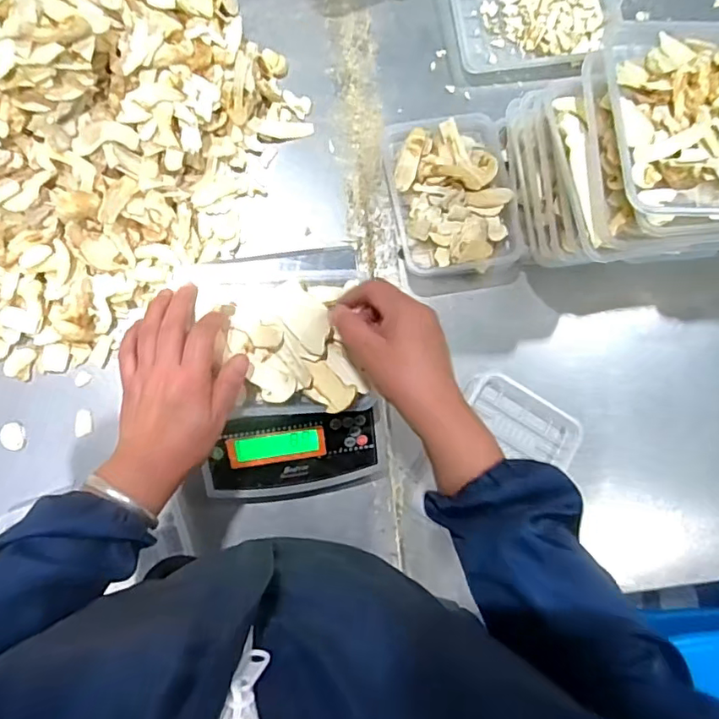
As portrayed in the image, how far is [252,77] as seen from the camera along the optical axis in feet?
2.056

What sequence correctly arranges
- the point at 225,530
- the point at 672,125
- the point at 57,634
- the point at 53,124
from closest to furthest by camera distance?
the point at 57,634
the point at 672,125
the point at 53,124
the point at 225,530

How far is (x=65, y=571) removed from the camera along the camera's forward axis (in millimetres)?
366

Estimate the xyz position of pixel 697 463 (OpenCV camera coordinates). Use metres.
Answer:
(0.402, 0.123, 0.656)

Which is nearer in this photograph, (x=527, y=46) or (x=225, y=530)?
(x=225, y=530)

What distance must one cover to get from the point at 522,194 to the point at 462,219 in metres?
0.071

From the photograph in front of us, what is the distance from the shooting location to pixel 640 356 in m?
0.658

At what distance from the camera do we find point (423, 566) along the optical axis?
2.005 ft

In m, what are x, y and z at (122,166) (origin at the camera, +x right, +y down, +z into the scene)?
(-0.246, -0.201, 0.574)

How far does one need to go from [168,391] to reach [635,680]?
37.8cm

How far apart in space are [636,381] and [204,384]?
0.498 m

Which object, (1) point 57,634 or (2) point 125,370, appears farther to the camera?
(2) point 125,370

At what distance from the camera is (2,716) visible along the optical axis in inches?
7.52

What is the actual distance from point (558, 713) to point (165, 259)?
1.829ft

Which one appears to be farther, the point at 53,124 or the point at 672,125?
the point at 53,124

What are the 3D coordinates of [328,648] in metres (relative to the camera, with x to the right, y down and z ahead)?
(-0.013, 0.123, 0.236)

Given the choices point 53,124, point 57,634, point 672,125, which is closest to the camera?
point 57,634

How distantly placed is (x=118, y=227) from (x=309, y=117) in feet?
0.845

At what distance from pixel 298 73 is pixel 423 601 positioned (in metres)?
0.612

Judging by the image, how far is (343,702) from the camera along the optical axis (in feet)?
0.681

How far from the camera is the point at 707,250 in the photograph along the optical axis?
0.669m

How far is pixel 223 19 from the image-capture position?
64.6 centimetres

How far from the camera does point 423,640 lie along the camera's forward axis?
255mm
